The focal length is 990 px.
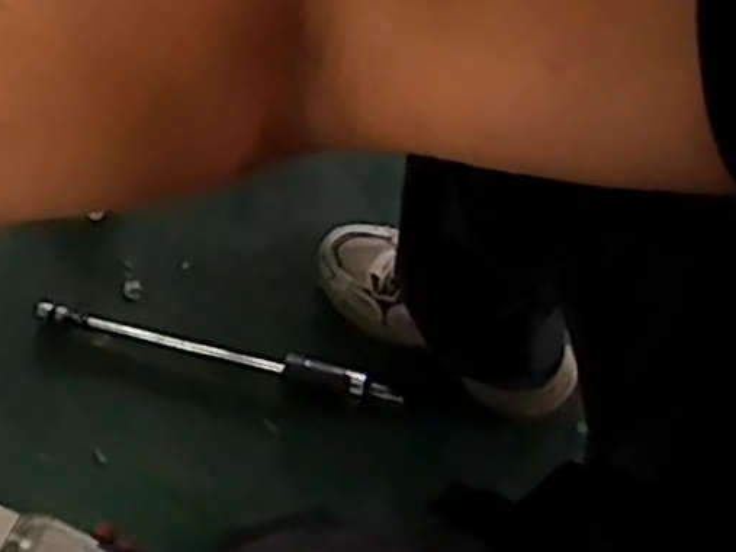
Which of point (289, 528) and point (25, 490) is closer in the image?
point (289, 528)

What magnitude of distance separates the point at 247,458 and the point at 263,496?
0.04 meters

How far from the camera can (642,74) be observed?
28.2 centimetres

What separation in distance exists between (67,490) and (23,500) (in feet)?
0.14

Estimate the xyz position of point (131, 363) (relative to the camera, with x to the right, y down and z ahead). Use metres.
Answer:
(-0.232, 0.086, 0.959)

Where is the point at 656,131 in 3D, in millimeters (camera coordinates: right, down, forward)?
(85, -43, 294)

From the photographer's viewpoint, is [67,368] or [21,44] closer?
[21,44]

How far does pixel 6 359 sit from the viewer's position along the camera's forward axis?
95.3 centimetres

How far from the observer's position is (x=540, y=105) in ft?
0.99

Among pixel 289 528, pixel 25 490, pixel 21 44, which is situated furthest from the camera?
pixel 25 490

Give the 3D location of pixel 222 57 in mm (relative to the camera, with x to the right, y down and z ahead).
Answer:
(-44, -66, 297)

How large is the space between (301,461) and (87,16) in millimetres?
712

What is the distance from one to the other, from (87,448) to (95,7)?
2.373ft

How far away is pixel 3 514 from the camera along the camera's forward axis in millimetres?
615

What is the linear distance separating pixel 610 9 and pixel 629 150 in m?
0.04

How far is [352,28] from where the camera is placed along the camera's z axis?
311mm

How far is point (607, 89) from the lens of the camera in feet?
0.95

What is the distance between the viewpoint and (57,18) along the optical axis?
0.915ft

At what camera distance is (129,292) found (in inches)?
38.73

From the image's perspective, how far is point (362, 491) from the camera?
3.095 ft

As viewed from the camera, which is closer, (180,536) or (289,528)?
(289,528)

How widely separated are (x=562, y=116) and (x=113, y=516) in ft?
2.45

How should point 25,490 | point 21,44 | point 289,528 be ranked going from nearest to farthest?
point 21,44, point 289,528, point 25,490
